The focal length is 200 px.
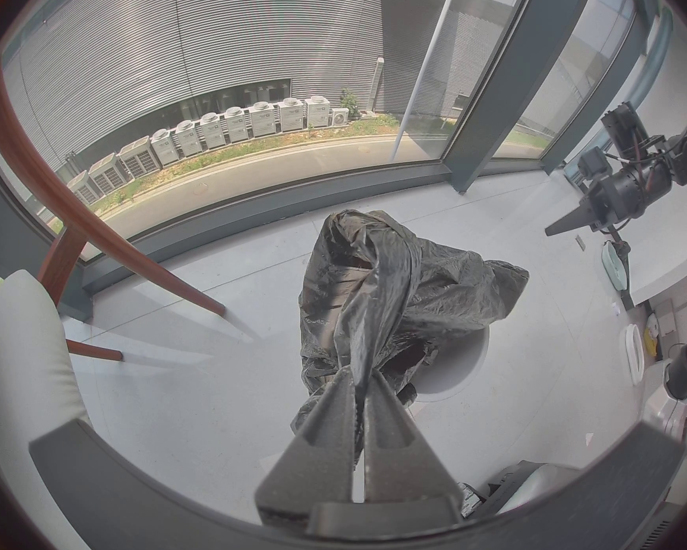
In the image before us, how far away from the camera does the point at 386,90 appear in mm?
412

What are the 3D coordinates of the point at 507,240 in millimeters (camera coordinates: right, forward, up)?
(691, 703, 139)

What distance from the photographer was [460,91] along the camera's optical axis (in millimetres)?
464

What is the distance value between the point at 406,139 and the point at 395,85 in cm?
21.8

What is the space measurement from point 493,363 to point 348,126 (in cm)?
79.8

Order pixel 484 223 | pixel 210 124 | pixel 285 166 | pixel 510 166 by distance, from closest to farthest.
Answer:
pixel 210 124 < pixel 285 166 < pixel 484 223 < pixel 510 166

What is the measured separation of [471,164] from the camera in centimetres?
65.8

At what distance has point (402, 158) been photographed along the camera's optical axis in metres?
0.687

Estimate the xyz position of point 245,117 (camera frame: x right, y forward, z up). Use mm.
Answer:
(-221, 351, 342)

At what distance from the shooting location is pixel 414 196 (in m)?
0.715

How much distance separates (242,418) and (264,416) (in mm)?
50

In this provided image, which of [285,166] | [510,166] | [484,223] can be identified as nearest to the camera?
[285,166]

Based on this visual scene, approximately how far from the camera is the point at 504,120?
458mm

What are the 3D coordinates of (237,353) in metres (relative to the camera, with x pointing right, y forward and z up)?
(-0.243, 0.428, -0.183)

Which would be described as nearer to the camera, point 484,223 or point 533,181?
point 484,223

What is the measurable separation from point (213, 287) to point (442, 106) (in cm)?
89.8

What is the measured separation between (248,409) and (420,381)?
373 mm

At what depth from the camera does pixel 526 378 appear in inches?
18.71

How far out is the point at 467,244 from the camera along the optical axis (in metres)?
0.654

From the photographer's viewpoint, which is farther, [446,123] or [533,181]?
[533,181]

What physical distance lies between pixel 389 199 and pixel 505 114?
0.519 meters

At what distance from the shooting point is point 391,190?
0.693 metres
